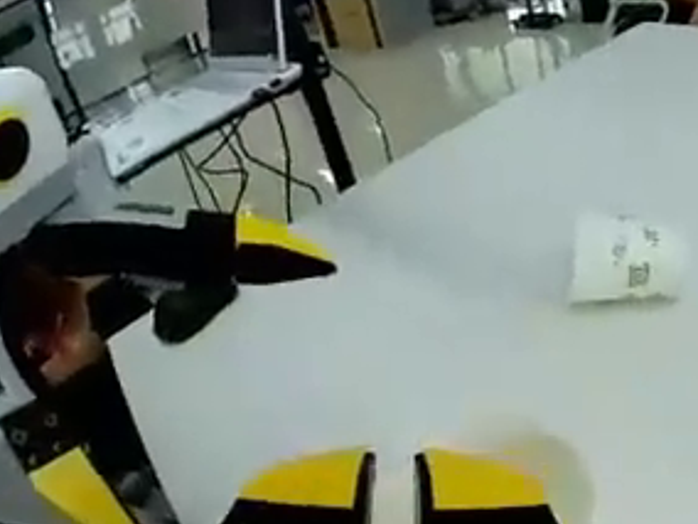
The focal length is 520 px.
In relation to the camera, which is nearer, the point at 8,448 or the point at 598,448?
the point at 8,448

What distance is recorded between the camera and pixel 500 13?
4.693 metres

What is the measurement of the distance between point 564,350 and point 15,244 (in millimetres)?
331

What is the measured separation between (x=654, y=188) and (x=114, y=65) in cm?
576.0

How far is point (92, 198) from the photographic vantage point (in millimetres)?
214

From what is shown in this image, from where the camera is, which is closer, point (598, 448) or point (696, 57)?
point (598, 448)

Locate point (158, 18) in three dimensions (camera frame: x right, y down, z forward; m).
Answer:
(-2.158, -2.607, 4.977)

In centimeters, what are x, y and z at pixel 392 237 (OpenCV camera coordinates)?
(4.4, -2.5, 52.8)

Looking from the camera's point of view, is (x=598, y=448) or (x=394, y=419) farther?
(x=394, y=419)

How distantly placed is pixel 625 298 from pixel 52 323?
37.0cm

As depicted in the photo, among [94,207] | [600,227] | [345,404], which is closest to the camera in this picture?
[94,207]

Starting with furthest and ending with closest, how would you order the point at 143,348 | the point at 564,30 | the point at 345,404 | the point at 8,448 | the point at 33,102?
the point at 564,30 > the point at 143,348 > the point at 345,404 > the point at 33,102 > the point at 8,448

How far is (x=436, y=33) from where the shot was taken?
4.834m

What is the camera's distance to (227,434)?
37.0cm

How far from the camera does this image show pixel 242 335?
46.7 cm

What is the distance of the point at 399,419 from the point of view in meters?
0.336

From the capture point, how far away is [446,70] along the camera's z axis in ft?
12.085

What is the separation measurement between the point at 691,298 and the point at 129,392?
482mm

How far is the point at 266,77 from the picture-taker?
61.9 cm

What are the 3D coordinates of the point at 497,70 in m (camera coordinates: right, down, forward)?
(1.031, -1.327, 3.323)

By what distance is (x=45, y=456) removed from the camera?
129 mm

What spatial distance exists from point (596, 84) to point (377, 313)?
550 mm

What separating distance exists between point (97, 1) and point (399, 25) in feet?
11.024
